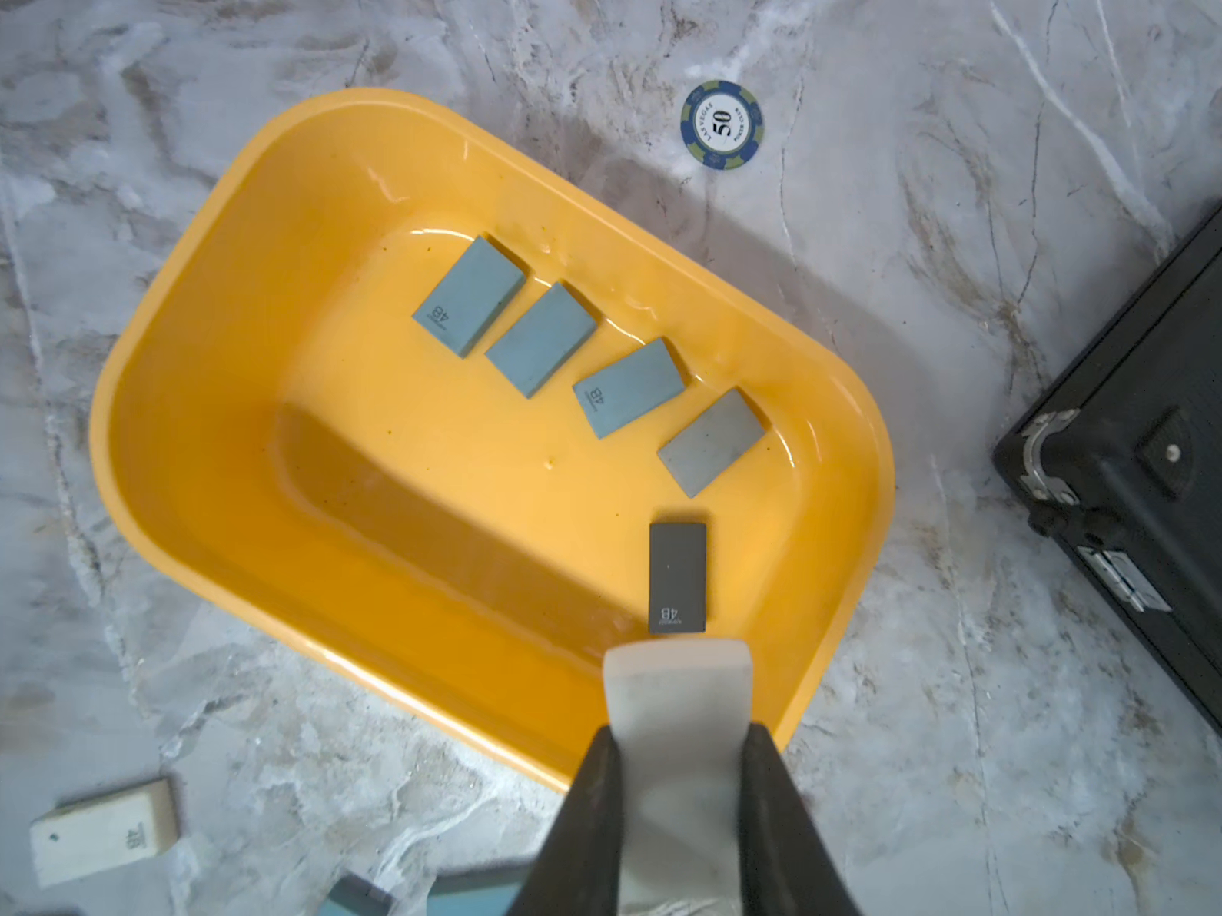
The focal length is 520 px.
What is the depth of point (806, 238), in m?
0.25
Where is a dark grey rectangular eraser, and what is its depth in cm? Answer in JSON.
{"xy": [680, 539], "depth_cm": 22.7}
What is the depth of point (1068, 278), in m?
0.27
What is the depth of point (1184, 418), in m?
0.20
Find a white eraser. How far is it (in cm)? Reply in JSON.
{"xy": [111, 831], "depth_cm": 20.5}
